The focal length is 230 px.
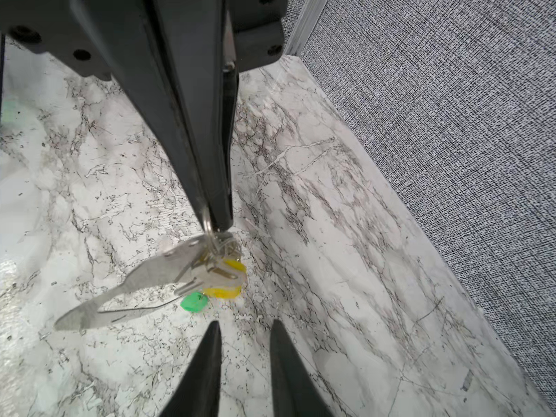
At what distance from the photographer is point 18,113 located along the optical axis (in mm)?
278

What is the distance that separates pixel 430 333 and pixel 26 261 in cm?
57.3

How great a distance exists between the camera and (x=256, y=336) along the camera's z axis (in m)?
0.295

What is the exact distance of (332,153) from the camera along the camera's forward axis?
57.0cm

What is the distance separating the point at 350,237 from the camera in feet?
1.502

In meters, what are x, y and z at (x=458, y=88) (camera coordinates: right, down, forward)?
(0.361, -0.231, 0.521)

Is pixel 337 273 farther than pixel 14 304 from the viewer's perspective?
Yes

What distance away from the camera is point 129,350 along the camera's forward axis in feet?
0.748

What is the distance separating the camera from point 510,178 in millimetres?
493

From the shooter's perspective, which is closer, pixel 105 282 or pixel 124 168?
pixel 105 282

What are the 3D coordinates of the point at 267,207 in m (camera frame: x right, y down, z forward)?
(-0.021, -0.003, 0.401)

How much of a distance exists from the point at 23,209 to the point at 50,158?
0.075 m

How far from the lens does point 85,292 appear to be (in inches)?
9.05

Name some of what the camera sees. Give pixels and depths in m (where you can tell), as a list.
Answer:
- tabletop [68,181]: 0.270 m
- green tag [192,301]
- yellow tag [225,292]

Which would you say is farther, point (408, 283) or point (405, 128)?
point (405, 128)

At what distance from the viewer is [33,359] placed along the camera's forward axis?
0.190 m

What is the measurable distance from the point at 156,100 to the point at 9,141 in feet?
1.208

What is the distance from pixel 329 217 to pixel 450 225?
0.994 ft
